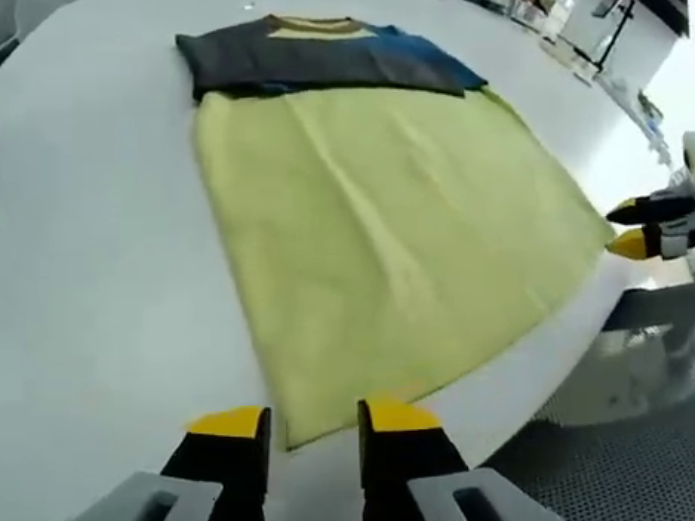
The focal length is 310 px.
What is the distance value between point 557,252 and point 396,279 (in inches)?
6.23

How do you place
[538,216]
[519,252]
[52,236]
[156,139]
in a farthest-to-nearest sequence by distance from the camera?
[538,216], [519,252], [156,139], [52,236]

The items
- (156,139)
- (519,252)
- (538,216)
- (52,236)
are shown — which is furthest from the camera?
(538,216)

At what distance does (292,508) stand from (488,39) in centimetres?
87.9

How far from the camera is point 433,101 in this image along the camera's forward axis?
0.28 meters

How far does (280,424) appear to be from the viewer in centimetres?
11.8

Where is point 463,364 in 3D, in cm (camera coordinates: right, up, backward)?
(6.2, -5.4, -15.2)

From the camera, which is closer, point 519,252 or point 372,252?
point 372,252

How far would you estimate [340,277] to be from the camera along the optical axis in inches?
6.24

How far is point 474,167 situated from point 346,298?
164 millimetres

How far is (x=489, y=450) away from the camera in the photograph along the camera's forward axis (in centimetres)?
13.2

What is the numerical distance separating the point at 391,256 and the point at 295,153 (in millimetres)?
91

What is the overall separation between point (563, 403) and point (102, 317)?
273 mm

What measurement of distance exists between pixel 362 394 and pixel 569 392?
0.15m

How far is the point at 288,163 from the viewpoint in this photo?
7.41 inches

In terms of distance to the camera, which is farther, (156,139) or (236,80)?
(236,80)

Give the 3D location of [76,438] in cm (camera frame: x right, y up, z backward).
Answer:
(-12.0, -8.2, -8.5)

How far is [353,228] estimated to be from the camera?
0.574 ft

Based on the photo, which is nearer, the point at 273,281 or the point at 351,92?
the point at 273,281

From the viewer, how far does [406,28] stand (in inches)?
16.35

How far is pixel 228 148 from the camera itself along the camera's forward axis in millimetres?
184

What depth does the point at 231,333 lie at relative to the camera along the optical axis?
132mm

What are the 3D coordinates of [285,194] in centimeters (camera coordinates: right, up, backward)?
(-3.5, 3.8, -17.6)
